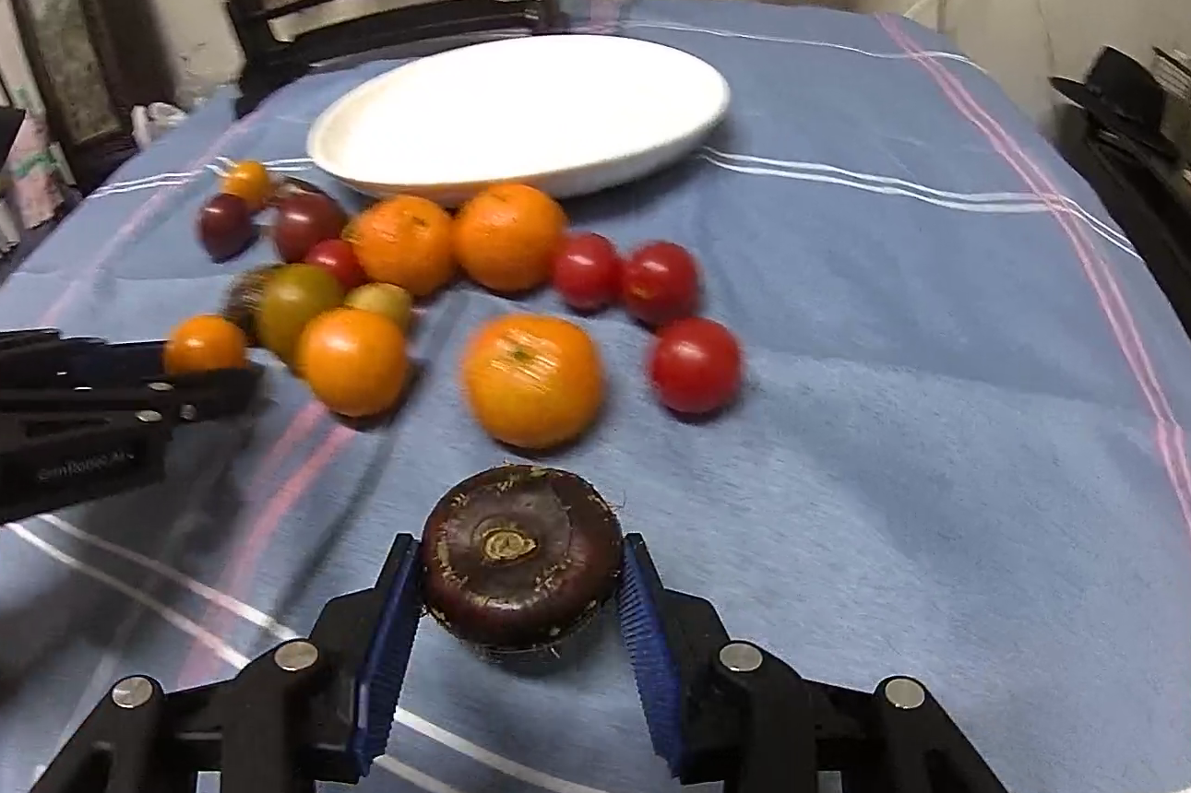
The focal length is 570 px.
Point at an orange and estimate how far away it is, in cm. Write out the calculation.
Position in the image: (529, 371)
Opposite edges: (463, 381), (604, 381)
Apparent size = 604 - 463 = 141 px
Actual size ≈ 4.3 cm
Depth = focal length · actual size / apparent size = 570 · 4.3 / 141 = 17.4 cm
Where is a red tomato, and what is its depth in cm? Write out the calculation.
Position in the image: (694, 354)
Opposite edges: (696, 318), (696, 414)
Apparent size = 414 - 318 = 96 px
Actual size ≈ 3.0 cm
Depth = focal length · actual size / apparent size = 570 · 3.0 / 96 = 17.8 cm
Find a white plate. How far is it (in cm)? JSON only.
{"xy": [571, 116], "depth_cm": 33.2}
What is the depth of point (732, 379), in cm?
16.4
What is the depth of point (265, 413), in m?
0.209
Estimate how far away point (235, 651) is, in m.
0.142
